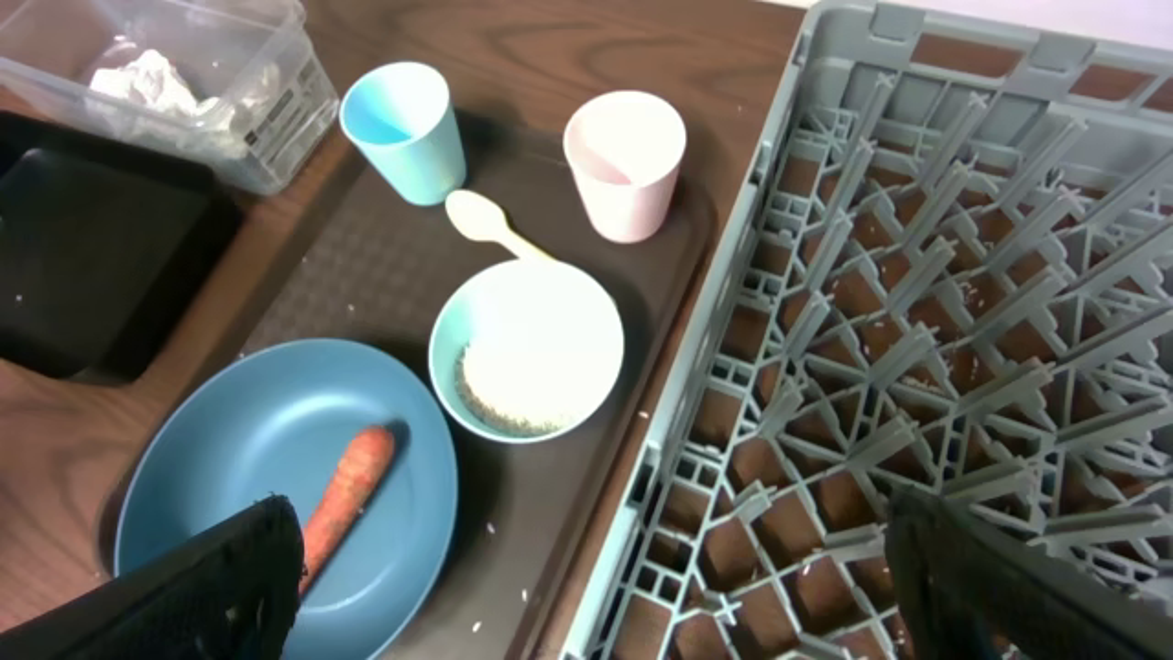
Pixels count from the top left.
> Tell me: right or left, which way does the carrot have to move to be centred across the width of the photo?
right
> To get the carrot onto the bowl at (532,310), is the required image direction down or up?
up
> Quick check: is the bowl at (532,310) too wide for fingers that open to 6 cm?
Yes.
